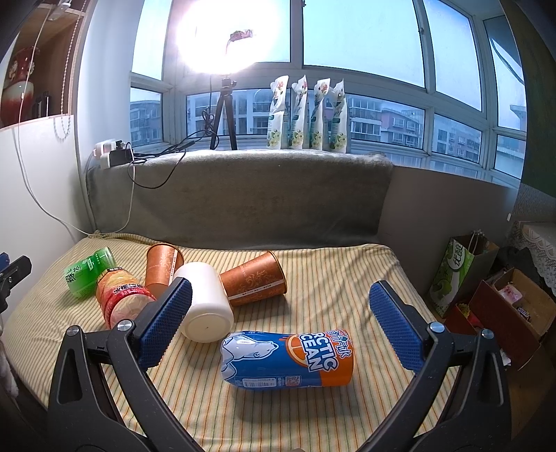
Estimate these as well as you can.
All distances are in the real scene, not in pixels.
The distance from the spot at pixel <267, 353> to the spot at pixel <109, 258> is 33.5 centimeters.
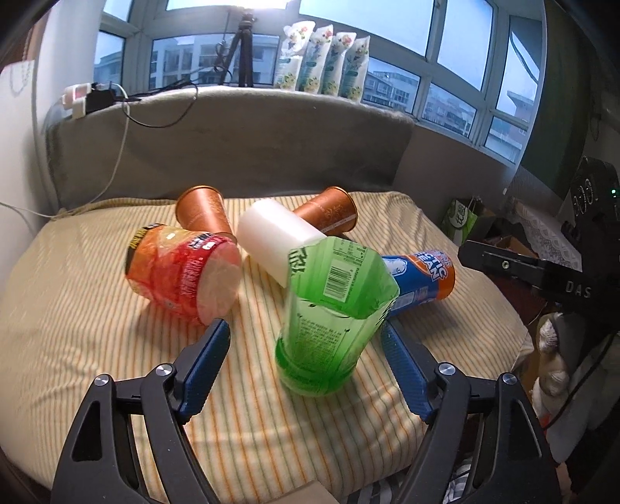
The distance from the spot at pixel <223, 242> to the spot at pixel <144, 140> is 32.5 centimeters.
